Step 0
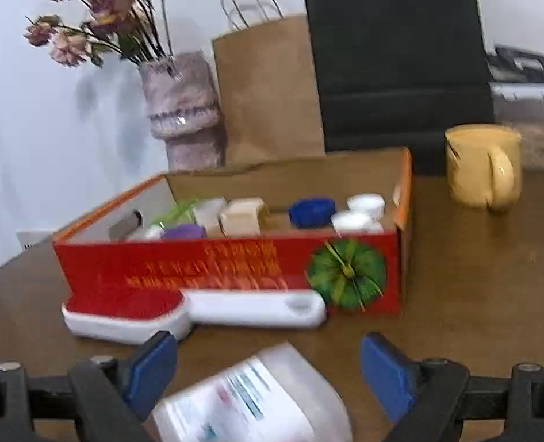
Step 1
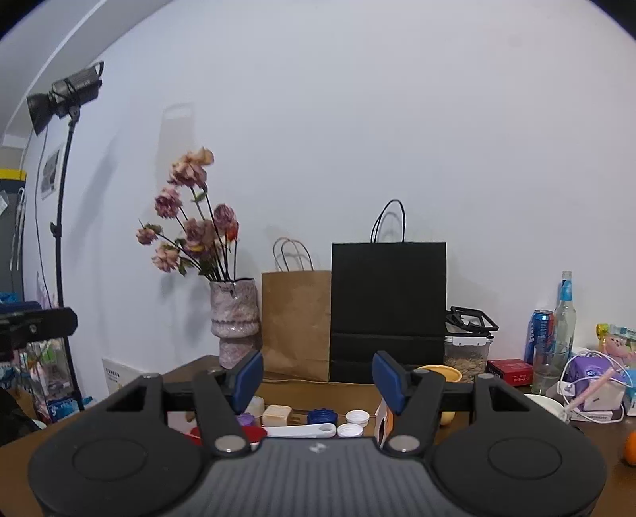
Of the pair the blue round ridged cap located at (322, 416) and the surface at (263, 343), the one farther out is the surface at (263, 343).
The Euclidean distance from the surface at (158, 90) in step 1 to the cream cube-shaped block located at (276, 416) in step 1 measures 131.3 centimeters.
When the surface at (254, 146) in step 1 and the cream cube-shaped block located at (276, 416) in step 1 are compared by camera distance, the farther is the surface at (254, 146) in step 1.
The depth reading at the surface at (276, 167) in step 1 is 78.8 centimeters.
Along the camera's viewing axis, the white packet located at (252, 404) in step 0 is 19.0 centimeters out.
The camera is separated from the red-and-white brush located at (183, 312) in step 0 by 32.2 centimeters.
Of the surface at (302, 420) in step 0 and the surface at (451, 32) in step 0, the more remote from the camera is the surface at (451, 32) in step 0.
